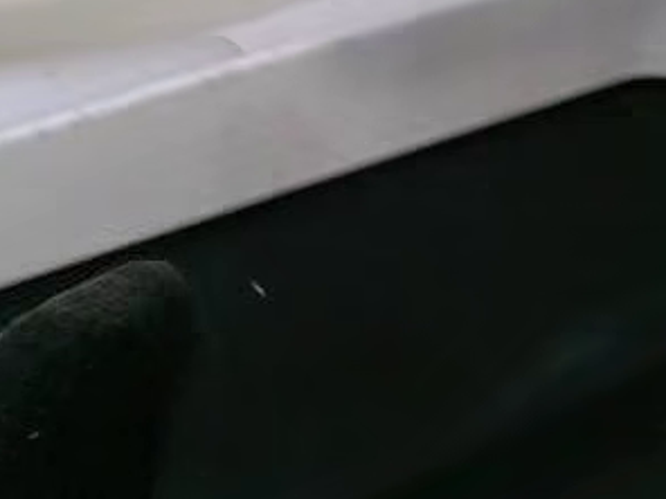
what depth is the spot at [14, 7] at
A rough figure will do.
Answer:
It's roughly 16 cm from the lens.
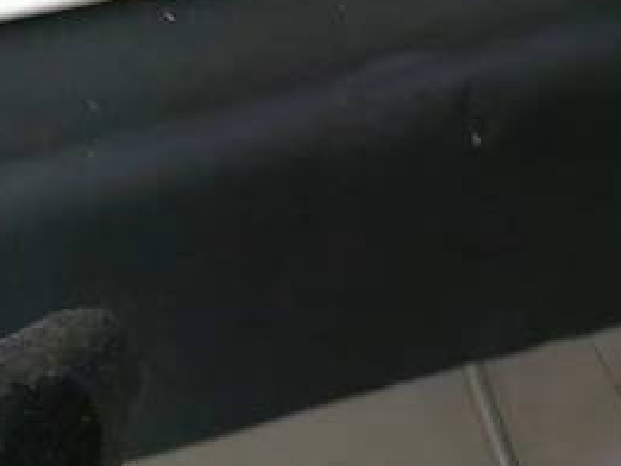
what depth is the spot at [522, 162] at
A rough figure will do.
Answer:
It's roughly 22 cm from the lens.
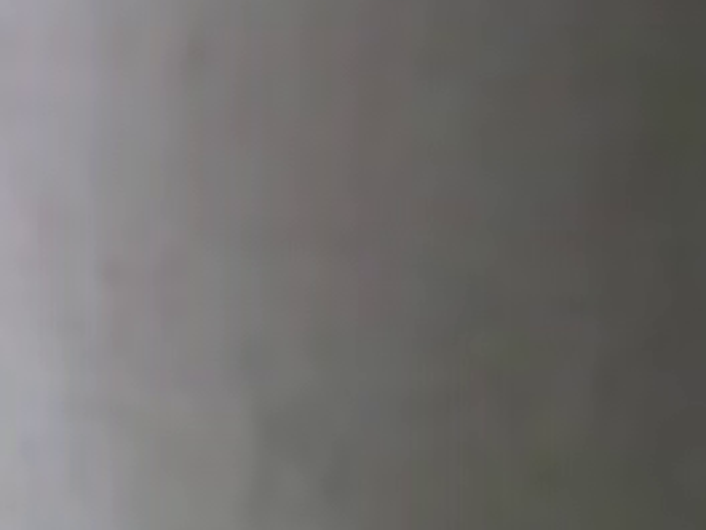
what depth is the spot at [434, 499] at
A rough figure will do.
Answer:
It's roughly 6 cm from the lens.
